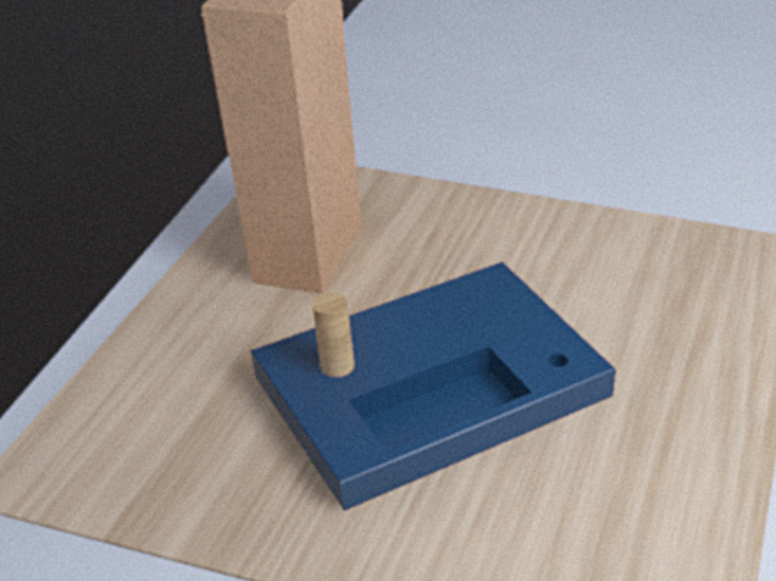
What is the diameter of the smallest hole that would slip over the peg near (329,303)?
14 millimeters
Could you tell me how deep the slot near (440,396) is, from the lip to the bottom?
14 millimeters
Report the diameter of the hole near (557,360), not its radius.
9 millimeters
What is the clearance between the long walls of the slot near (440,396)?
36 millimeters
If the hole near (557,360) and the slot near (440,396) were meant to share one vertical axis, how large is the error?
56 millimeters
